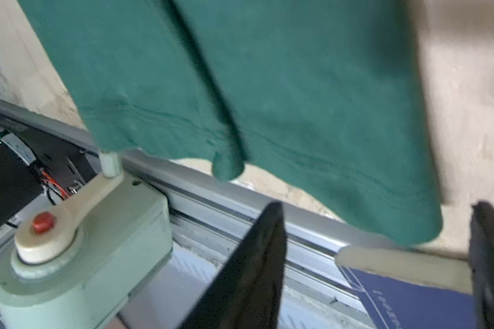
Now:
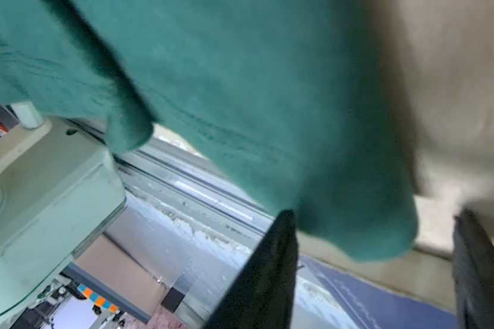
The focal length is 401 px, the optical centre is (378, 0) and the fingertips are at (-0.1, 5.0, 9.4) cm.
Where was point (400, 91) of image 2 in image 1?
[433, 126]
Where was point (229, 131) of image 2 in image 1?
[316, 158]
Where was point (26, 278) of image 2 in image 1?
[94, 314]
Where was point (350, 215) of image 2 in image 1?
[398, 211]
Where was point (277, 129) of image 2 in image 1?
[354, 154]
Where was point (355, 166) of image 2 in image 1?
[403, 178]
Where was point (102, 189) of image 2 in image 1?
[158, 236]
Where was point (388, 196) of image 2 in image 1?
[426, 193]
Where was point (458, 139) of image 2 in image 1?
[468, 156]
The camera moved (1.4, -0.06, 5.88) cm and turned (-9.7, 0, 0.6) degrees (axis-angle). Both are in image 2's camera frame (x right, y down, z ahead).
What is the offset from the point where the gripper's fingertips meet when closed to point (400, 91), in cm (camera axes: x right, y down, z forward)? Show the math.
In image 1: (433, 126)
Lens distortion: small, but non-square pixels can throw off triangulation
Depth ≈ 7.8 cm
Right of the camera = (x − centre x) × depth ÷ focal length = (400 − 378) × 7.8 ÷ 401 = 0.4 cm
Down from the camera = (y − centre y) × depth ÷ focal length = (91 − 0) × 7.8 ÷ 401 = 1.8 cm
Offset = (right, down, depth) − fingertips = (0.4, 1.8, 7.8) − (-0.1, 5.0, 9.4) = (0.5, -3.2, -1.6) cm
Between the fingers? no
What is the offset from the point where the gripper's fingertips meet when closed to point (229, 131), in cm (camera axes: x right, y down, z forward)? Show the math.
In image 1: (316, 158)
Lens distortion: small
With the camera's turn undone = (316, 158) rotated by (9.7, 0, -0.6) degrees = (320, 84)
Disparity in x = 320 − 229 = 91 px
Pixels from centre = 320 − 378 = -58 px
Depth = (focal length × move right − pixels from centre × move ahead) ÷ disparity = (401 × 1.4 − (-58) × 5.88) ÷ 91 = (561.4 − (-341.04)) ÷ 91 = 902.44 ÷ 91 = 9.9 cm
Right of the camera = (x − centre x) × depth ÷ focal length = (229 − 378) × 9.9 ÷ 401 = -3.7 cm
Down from the camera = (y − centre y) × depth ÷ focal length = (131 − 0) × 9.9 ÷ 401 = 3.2 cm
Offset = (right, down, depth) − fingertips = (-3.7, 3.2, 9.9) − (-0.1, 5.0, 9.4) = (-3.6, -1.8, 0.5) cm
Between the fingers? maybe
